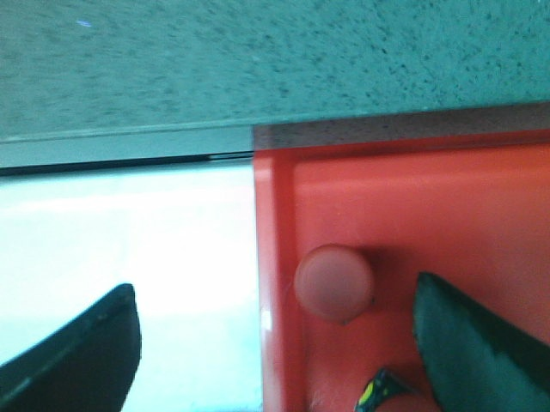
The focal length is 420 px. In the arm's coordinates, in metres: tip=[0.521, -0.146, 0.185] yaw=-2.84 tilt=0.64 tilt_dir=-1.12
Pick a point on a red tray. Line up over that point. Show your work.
Red tray: at (461, 215)
Where the gripper would land: (302, 313)
Error right in the image ≈ 0.096 m
Error up in the image ≈ 0.057 m
Image right, in the arm's axes = (cos(yaw), sin(yaw)) = (cos(-2.84), sin(-2.84)) = (-0.955, -0.297)
Image up, in the arm's axes = (-sin(yaw), cos(yaw)) = (0.297, -0.955)
Move = error right * image right + error up * image up = 0.096 * (-0.955, -0.297) + 0.057 * (0.297, -0.955) = (-0.075, -0.083) m
Goal = tip + move = (0.521, -0.146) + (-0.075, -0.083) = (0.446, -0.229) m
Distance to move = sqrt((-0.075)^2 + (-0.083)^2) = 0.112 m
Lined up already (within 0.02 m)? 0.112 >= 0.02, so no
